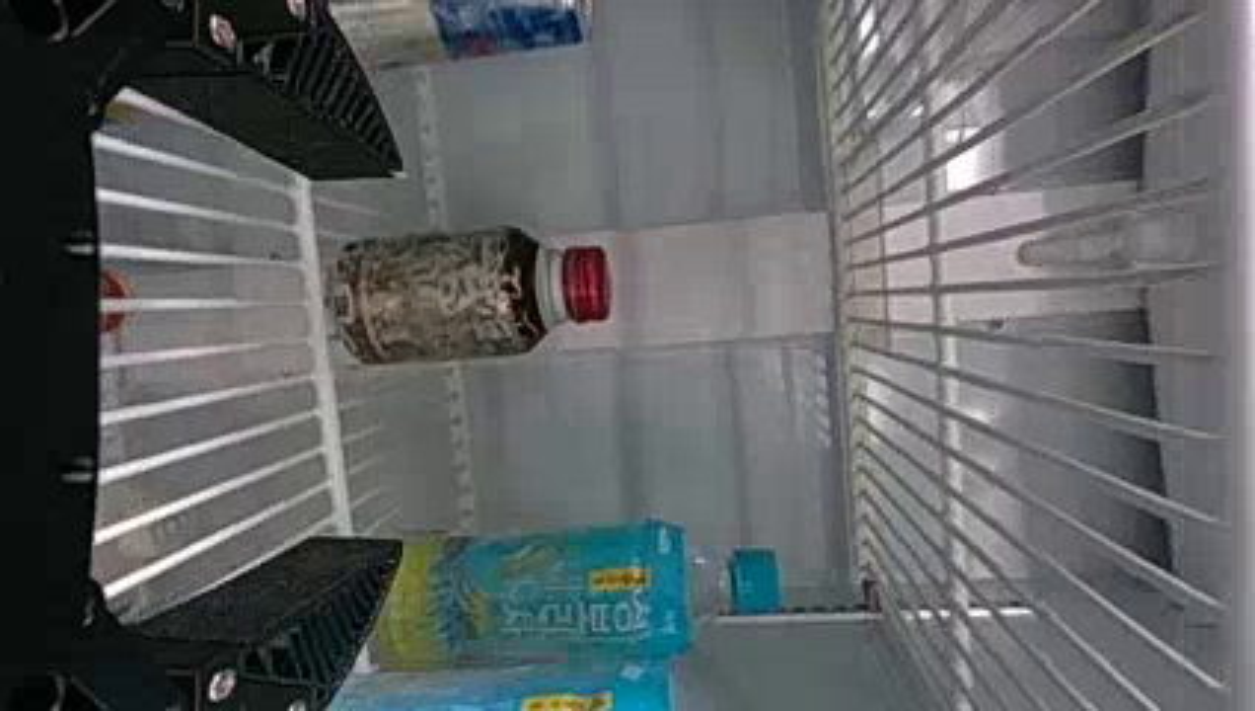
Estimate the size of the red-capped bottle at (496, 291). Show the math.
Real size ≈ 13.2 cm
Opposite edges: (331, 305), (608, 283)
Apparent size = √((608 - 331)² + (305 - 283)²) = 278 px
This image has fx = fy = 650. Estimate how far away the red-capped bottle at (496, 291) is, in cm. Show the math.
Depth = focal length × real size / apparent size = 650 × 13.2 / 278 = 30.9 cm
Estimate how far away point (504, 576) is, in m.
0.31
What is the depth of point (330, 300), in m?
0.31
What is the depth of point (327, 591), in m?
0.13
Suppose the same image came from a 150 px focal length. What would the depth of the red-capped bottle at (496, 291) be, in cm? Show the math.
Depth = focal length × real size / apparent size = 150 × 13.2 / 278 = 7.1 cm
